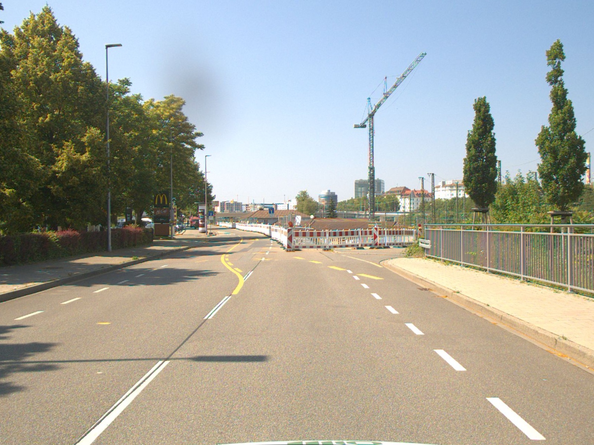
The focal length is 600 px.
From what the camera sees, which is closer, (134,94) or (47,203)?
(47,203)

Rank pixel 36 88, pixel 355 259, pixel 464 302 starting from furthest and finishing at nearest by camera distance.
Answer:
pixel 36 88
pixel 355 259
pixel 464 302

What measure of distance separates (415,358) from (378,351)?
49 centimetres

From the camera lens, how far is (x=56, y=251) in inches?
948

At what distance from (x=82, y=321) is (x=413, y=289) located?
7435 mm

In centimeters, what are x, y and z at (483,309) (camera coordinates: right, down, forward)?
(329, 146, 1054)

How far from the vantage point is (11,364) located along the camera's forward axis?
6.79 m

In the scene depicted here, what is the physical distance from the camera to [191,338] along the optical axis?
8038mm

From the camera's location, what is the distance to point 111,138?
3171cm

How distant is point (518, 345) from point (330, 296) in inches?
215

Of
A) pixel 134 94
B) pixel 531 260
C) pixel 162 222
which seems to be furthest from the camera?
pixel 162 222

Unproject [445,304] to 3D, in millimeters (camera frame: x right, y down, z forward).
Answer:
(2847, 1497, 11447)

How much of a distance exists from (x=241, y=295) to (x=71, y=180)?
1687cm

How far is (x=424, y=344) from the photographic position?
7.61 m

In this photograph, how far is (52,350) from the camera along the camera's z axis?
7.51 metres

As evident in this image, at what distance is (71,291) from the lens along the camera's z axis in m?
14.5

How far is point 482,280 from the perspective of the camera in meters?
14.3

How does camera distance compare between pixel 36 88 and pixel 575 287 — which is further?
pixel 36 88

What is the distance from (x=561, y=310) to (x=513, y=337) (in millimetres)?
1864

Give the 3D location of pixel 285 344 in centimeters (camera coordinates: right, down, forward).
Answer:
(-14, 149, 770)

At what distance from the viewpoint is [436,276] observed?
15.7 m

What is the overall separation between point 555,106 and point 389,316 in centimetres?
989

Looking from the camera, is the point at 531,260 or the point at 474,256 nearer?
the point at 531,260
